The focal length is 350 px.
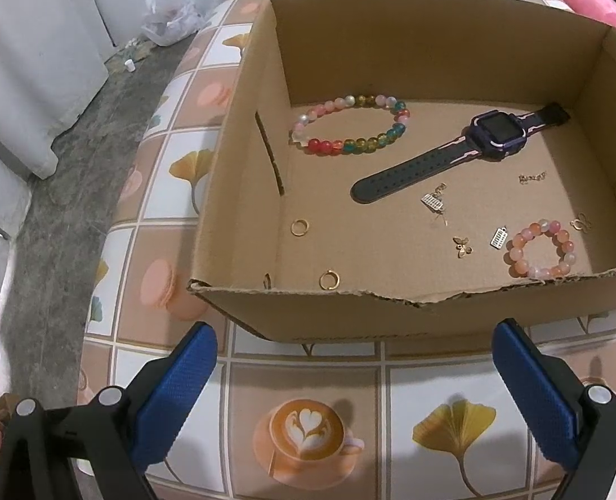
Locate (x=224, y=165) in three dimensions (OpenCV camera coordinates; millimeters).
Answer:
(-36, -35, 140)

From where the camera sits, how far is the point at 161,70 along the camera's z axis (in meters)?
1.182

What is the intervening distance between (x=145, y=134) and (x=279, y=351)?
26.2 cm

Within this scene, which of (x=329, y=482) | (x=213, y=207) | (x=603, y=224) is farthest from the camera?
(x=603, y=224)

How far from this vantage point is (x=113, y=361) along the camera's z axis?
0.224 meters

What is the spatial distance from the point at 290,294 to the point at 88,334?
0.228 meters

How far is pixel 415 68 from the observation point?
0.835ft

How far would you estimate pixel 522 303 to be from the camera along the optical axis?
4.73 inches

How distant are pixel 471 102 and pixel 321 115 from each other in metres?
0.141

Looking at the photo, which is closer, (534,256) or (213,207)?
(213,207)

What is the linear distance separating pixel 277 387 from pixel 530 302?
15.1 centimetres

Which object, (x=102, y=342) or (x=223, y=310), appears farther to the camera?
(x=102, y=342)

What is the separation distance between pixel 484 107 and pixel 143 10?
166.4cm

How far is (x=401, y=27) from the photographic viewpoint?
22.1 centimetres

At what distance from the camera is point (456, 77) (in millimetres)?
255

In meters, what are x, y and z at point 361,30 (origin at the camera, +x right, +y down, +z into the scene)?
(0.036, -0.170, 0.227)

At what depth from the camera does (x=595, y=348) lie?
0.572ft

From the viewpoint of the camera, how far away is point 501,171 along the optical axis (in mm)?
241

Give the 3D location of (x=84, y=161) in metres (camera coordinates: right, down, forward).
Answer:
(-0.827, -0.302, 1.041)

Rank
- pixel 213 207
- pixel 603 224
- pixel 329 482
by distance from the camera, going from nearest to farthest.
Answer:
pixel 213 207
pixel 329 482
pixel 603 224

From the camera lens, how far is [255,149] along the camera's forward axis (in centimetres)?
18.5

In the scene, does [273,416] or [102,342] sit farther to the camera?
[102,342]

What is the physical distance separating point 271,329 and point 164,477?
14.8 centimetres
